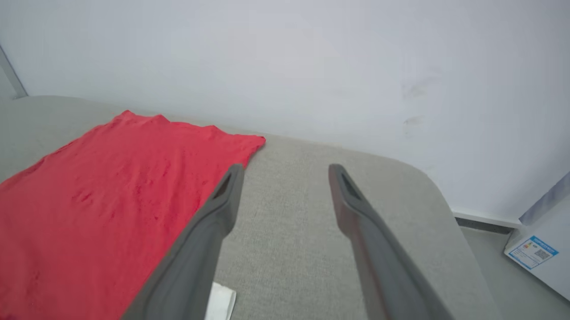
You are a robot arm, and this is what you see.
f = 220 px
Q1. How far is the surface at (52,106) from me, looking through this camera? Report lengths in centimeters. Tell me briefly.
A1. Looking through the camera, the surface at (52,106) is about 51.1 cm away.

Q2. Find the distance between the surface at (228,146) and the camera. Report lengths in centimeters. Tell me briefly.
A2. The surface at (228,146) lies at roughly 43.8 cm from the camera.

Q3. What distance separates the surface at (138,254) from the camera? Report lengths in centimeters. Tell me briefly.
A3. The surface at (138,254) appears at a camera distance of 25.1 cm.

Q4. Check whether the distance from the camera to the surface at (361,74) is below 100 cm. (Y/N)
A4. Y.

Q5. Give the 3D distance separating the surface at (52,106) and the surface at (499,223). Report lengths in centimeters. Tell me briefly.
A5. The real-world distance between the surface at (52,106) and the surface at (499,223) is approximately 143.0 cm.

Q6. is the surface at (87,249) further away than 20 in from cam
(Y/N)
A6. N.

